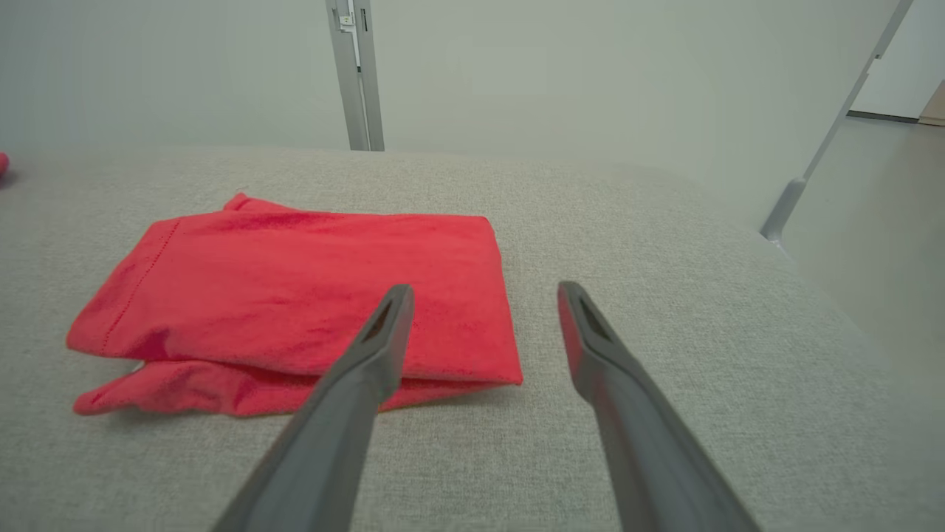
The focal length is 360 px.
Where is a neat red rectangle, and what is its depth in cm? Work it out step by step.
Location: (294, 295)
Edge pixels: (81, 312), (505, 293)
Size in pixels = √((505 − 81)² + (312 − 293)²) = 424 px
Physical size ≈ 22.4 cm
Depth = focal length × physical size / size in pixels = 360 × 22.4 / 424 = 19.0 cm
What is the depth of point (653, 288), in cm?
26.8
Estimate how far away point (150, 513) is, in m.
0.15
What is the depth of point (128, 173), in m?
0.37
